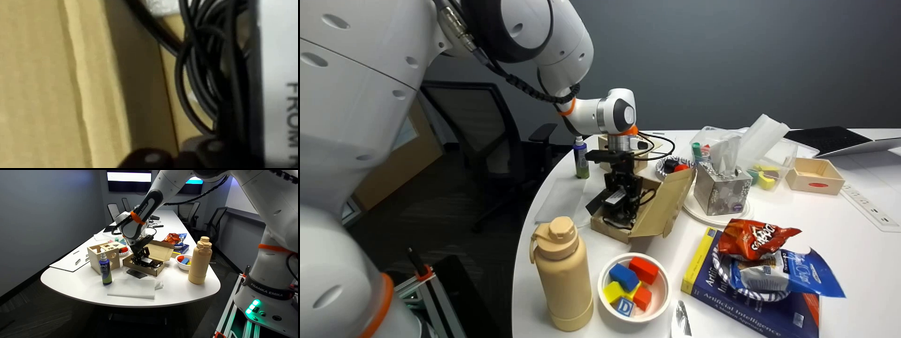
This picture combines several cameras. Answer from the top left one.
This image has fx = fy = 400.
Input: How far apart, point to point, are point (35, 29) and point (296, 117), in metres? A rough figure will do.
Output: around 0.11 metres
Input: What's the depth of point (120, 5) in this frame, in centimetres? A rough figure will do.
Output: around 18 centimetres
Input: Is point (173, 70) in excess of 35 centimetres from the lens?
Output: no
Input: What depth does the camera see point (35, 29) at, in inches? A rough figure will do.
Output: around 7 inches
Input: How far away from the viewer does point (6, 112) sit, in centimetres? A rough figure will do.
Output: around 17 centimetres
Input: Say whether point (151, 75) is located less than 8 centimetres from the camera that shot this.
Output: no
